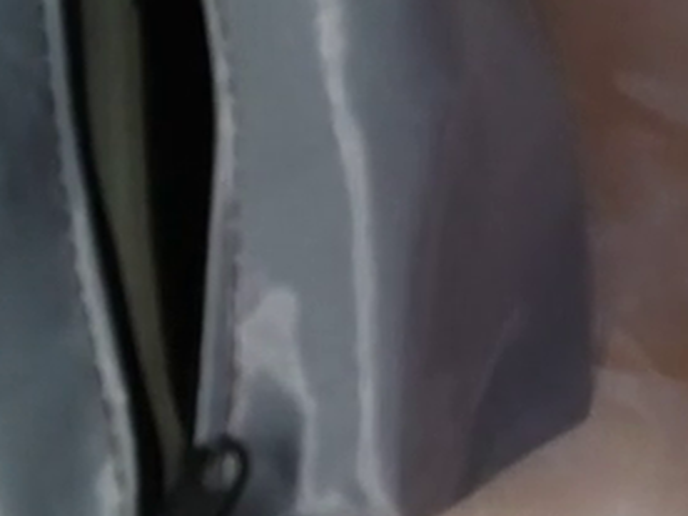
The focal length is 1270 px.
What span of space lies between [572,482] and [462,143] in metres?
0.089

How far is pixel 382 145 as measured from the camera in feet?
0.459

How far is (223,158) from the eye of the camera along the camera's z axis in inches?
6.04

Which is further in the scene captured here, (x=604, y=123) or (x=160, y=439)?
(x=604, y=123)

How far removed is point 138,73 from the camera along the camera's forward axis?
0.561 ft

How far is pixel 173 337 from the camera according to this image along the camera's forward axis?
15.3 centimetres

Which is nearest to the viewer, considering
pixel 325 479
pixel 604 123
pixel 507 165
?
pixel 325 479

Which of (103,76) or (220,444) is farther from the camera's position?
(103,76)

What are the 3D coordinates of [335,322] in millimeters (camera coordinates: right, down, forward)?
(-1, 7, 138)

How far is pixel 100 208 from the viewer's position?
160 mm

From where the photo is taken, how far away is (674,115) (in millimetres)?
214

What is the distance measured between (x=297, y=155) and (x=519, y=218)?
0.041 metres

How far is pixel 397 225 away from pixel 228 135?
2.8 centimetres

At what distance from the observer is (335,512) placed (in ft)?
0.436

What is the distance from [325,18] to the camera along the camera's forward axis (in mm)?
146

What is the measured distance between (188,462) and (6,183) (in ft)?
0.147

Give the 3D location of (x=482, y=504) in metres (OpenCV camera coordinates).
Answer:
(0.024, 0.043, 0.220)

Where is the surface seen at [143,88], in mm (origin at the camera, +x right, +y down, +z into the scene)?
(-27, -23, 170)

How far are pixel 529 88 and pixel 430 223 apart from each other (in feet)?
0.116

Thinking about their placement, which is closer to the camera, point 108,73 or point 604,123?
point 108,73

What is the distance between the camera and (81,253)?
0.515 feet

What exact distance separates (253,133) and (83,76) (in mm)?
28

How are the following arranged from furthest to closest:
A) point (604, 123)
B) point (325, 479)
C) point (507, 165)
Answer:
point (604, 123) > point (507, 165) > point (325, 479)
